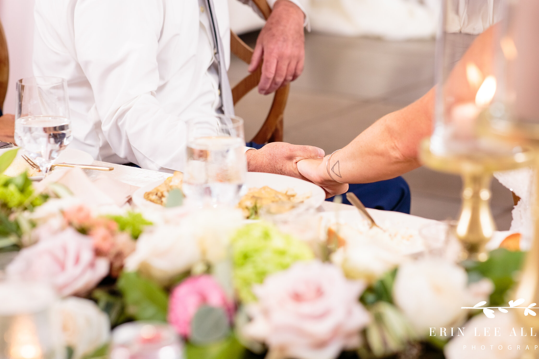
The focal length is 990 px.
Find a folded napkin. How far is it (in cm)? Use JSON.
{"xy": [89, 187], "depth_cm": 139.5}
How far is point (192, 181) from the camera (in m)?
1.284
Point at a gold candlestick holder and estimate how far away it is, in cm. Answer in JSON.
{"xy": [474, 191], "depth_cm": 104.8}
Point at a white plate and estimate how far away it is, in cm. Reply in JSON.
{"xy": [257, 184], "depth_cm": 159.1}
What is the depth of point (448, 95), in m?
0.976
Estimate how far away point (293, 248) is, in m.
1.067
